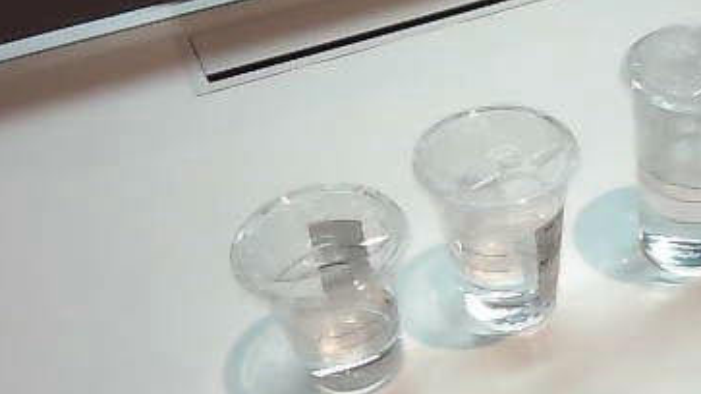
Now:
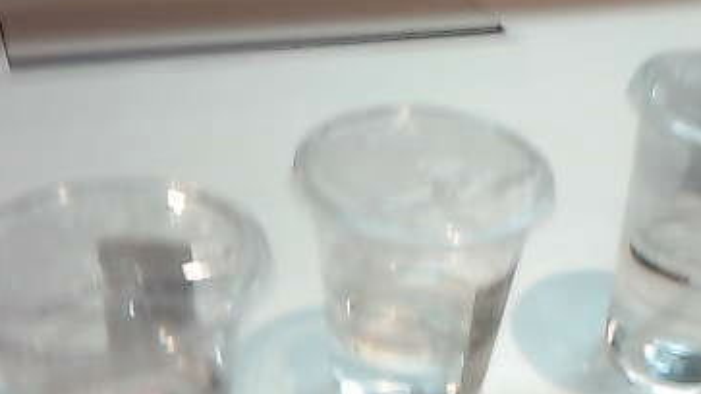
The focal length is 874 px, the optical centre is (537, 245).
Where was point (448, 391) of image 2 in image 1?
[532, 294]
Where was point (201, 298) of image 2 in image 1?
[372, 255]
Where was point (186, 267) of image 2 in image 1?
[360, 237]
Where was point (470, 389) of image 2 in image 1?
[548, 289]
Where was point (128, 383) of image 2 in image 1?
[339, 309]
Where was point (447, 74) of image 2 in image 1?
[524, 32]
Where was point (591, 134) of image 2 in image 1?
hidden
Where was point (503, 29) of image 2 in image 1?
out of view
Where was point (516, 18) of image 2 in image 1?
out of view
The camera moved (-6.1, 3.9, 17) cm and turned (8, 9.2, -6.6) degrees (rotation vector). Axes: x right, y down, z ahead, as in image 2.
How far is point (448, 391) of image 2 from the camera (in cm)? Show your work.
In image 1: (532, 294)
Lens distortion: small
Corrected for the turn = (532, 294) rotated by (-8, -9.2, 6.6) degrees = (376, 411)
Disparity in x = 376 − 448 = -72 px
Pixels from centre = 376 − 537 = -161 px
Depth = (focal length × move right − pixels from centre × move ahead) ÷ disparity = (874 × (-6.1) − (-161) × 17) ÷ (-72) = (-5331.4 − (-2737)) ÷ (-72) = -2594.4 ÷ (-72) = 36.0 cm
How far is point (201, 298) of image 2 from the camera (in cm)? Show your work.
In image 1: (372, 255)
Lens distortion: small
Corrected for the turn = (372, 255) rotated by (-8, -9.2, 6.6) degrees = (211, 353)
Disparity in y = 353 − 298 = 55 px
Pixels from centre = 353 − 245 = 108 px
Depth = (focal length × move down − pixels from centre × move ahead) ÷ disparity = (874 × 3.9 − 108 × 17) ÷ 55 = (3408.6 − 1836) ÷ 55 = 1572.6 ÷ 55 = 28.6 cm
